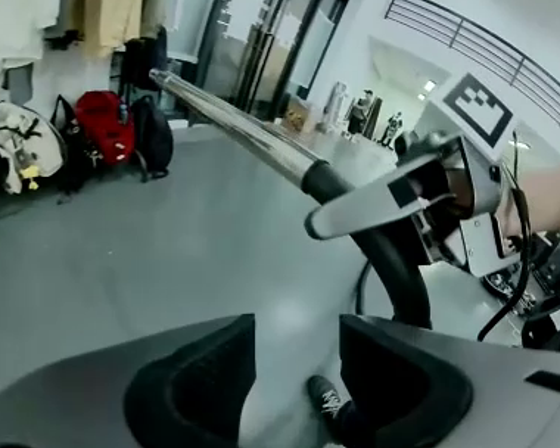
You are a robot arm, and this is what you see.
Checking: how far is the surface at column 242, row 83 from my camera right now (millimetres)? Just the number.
2413

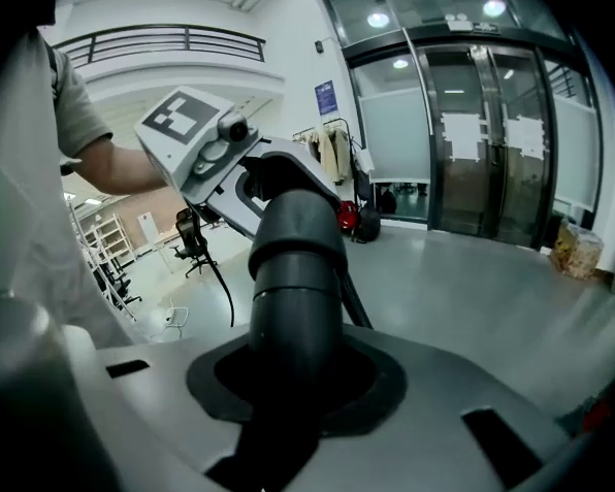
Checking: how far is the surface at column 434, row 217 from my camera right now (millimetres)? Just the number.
1817

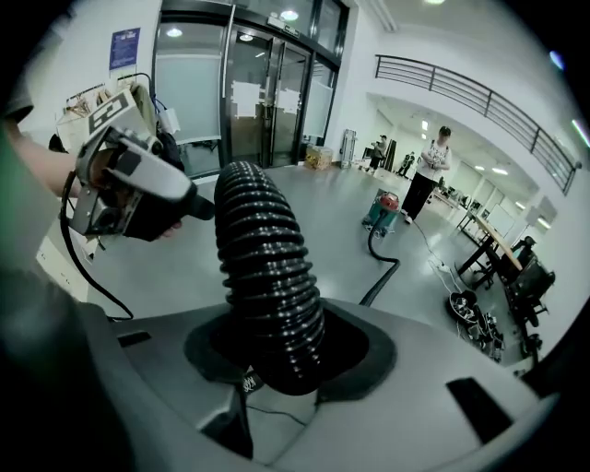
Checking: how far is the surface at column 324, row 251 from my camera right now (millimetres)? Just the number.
1277

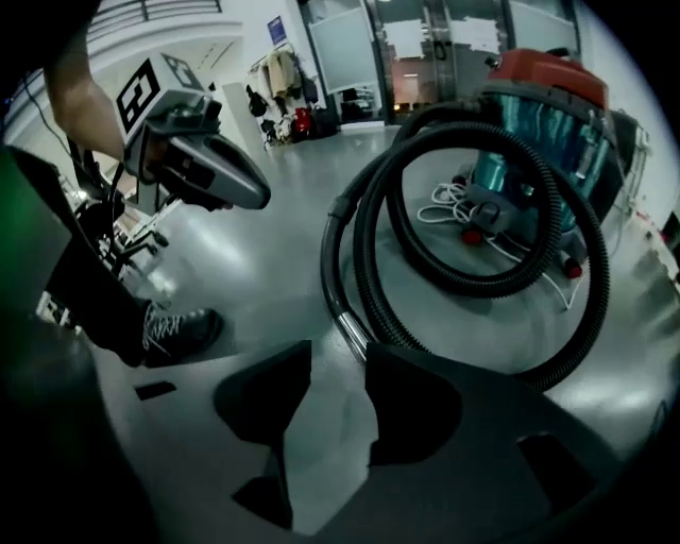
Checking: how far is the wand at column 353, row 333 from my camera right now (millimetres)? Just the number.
227

